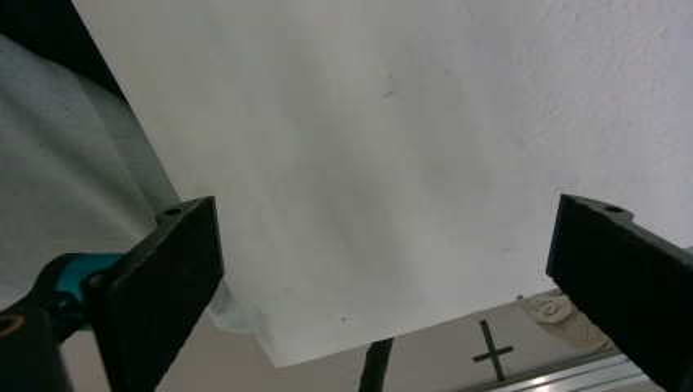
Operator: How far is point (100, 226) from me, looking through this camera? Round it. Tell me briefly.
Robot: Roughly 9 inches.
Operator: How much distance separates the camera from point (309, 250)? Round it. Tell me briefly.
Robot: Around 6 inches.
Operator: Please tell me whether point (125, 103) or point (675, 51) is farther from the camera. Tell me briefly.
Robot: Point (125, 103), I'd say.
Operator: How far apart, point to point, are point (262, 307) and point (20, 53)? Round it. Tell me briefly.
Robot: About 9 inches, straight-line.
Operator: What distance separates point (20, 53) from the camera? Round it. Tell me briefly.
Robot: About 9 inches from the camera.
